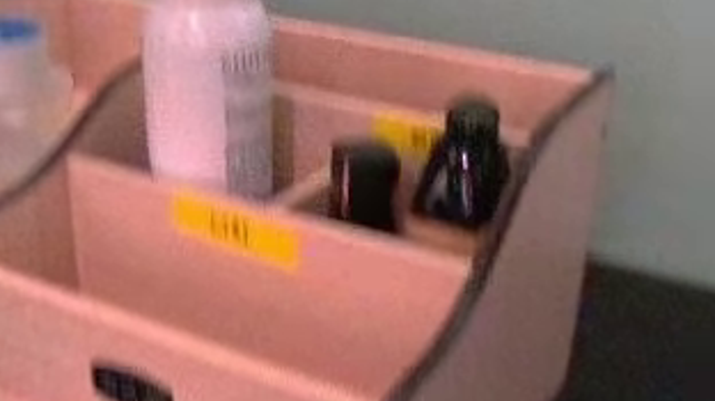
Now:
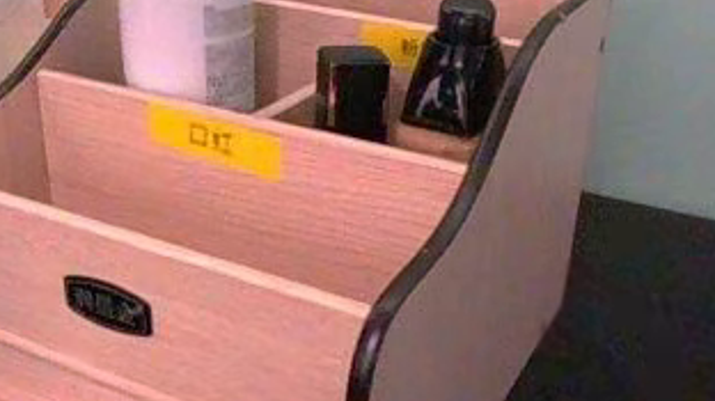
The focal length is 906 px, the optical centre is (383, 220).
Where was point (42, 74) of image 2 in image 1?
[71, 162]
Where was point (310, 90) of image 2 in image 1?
[325, 176]
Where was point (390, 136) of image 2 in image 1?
[400, 227]
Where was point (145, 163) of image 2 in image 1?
[168, 247]
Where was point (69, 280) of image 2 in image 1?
[96, 365]
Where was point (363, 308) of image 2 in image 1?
out of view
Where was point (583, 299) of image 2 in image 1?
[586, 369]
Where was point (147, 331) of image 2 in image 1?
out of view
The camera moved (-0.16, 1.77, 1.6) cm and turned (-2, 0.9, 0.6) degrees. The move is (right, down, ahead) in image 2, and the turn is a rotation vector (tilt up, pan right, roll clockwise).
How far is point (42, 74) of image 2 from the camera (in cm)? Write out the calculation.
Match in image 1: (71, 162)
Lens distortion: small
Without the rotation = (71, 162) rotated by (2, -0.9, -0.6) degrees = (53, 133)
Shift in y = 133 - 74 = 59 px
Pixels from centre = 133 - 220 = -87 px
Depth = (focal length * move down - pixels from centre * move ahead) / shift = (906 * 1.77 - (-87) * 1.6) / 59 = (1603.62 - (-139.2)) / 59 = 1742.82 / 59 = 29.5 cm
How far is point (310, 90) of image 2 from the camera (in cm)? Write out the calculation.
Match in image 1: (325, 176)
Lens distortion: small
Without the rotation = (325, 176) rotated by (2, -0.9, -0.6) degrees = (310, 145)
Shift in y = 145 - 90 = 55 px
Pixels from centre = 145 - 220 = -75 px
Depth = (focal length * move down - pixels from centre * move ahead) / shift = (906 * 1.77 - (-75) * 1.6) / 55 = (1603.62 - (-120)) / 55 = 1723.62 / 55 = 31.3 cm
